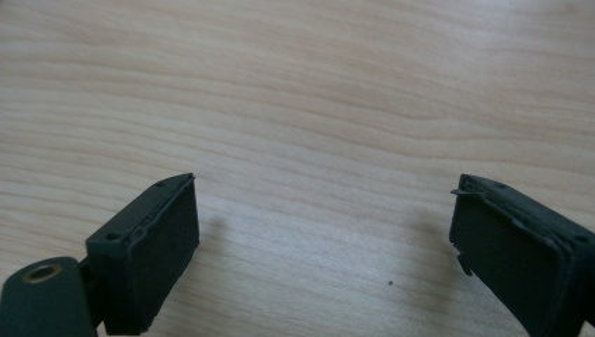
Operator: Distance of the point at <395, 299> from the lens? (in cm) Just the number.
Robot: 9.6
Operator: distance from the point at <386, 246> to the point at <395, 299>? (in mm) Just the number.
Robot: 17
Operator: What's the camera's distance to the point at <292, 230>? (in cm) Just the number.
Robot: 10.6
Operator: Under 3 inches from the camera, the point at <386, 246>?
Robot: no
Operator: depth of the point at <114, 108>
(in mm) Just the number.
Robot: 129
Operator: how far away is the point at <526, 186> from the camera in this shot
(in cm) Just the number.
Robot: 11.4
